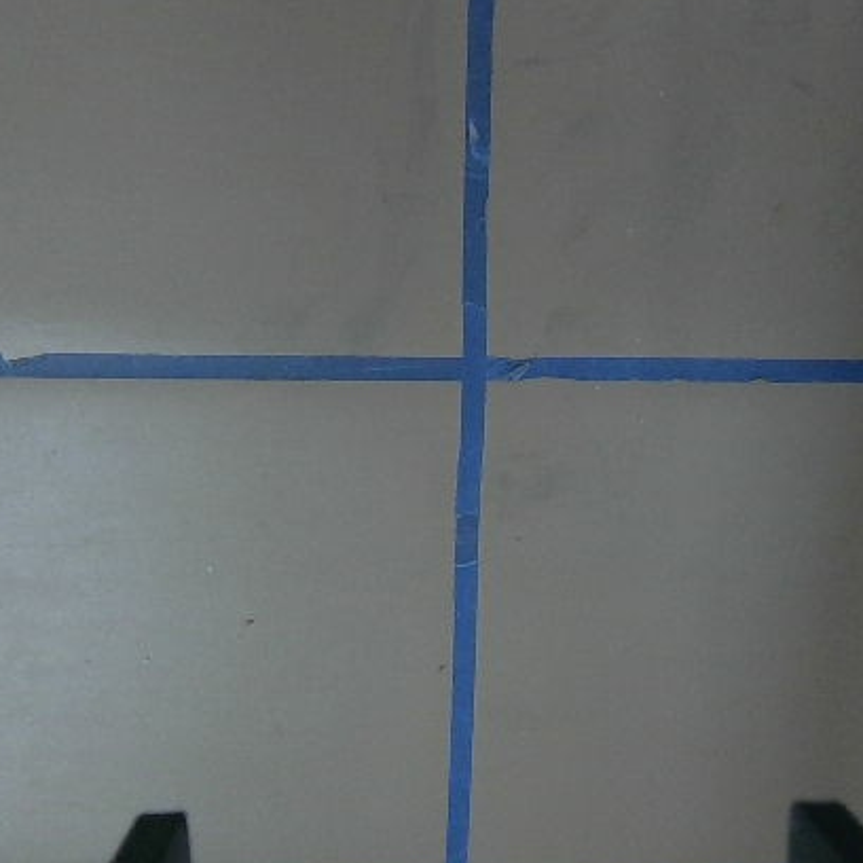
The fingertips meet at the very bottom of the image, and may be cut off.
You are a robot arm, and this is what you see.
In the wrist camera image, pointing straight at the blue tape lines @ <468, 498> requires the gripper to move up.
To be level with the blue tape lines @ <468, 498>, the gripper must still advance 27 cm.
